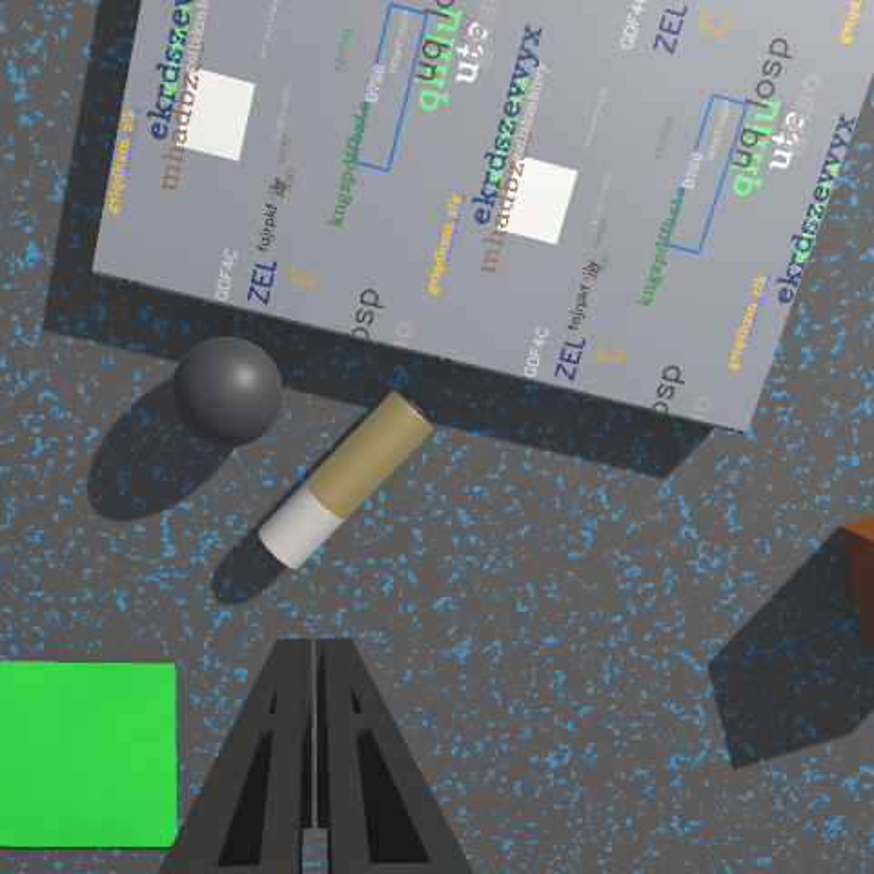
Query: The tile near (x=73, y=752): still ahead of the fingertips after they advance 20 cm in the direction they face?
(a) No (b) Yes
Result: a
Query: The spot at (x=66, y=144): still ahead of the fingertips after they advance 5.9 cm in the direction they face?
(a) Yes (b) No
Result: a
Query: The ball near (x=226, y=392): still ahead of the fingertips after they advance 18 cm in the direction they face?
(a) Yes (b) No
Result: b
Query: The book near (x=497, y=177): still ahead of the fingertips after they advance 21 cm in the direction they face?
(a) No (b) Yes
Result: a
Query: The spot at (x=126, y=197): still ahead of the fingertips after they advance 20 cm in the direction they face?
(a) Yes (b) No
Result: b
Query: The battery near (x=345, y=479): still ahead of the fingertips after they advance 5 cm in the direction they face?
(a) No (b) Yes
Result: b
